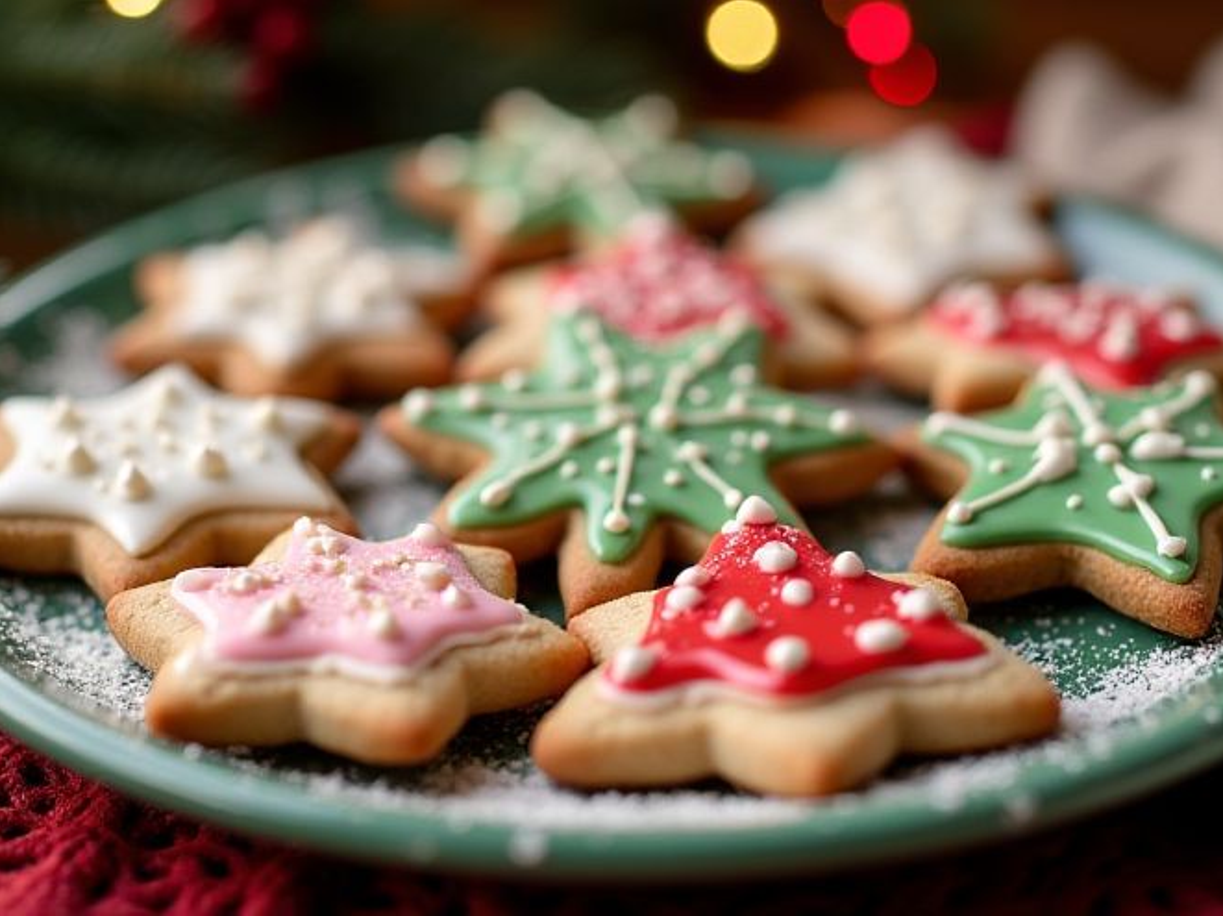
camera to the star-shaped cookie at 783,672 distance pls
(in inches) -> Approx. 15.1 in
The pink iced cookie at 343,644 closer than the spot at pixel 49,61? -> Yes
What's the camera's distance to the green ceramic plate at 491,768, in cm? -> Approx. 39.8 cm
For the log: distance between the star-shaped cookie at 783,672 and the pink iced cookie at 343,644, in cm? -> Approx. 6.9 cm
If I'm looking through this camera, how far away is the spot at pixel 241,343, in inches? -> Approx. 20.2 in
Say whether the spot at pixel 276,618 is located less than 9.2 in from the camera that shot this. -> No
